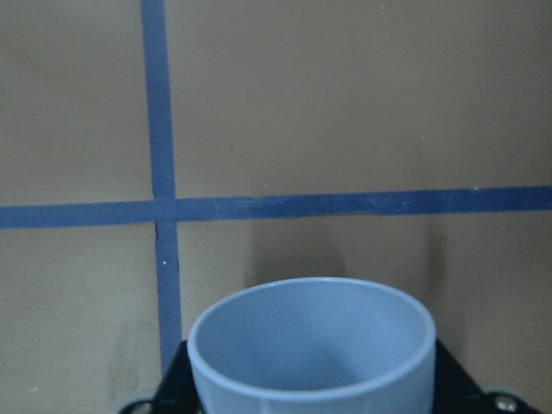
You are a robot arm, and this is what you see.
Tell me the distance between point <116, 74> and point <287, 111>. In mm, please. 74mm
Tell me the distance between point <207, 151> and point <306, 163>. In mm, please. 42mm
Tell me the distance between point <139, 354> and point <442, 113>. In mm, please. 164mm
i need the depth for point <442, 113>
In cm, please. 16.0cm
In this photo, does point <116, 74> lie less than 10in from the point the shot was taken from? Yes
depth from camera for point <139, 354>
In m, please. 0.177m
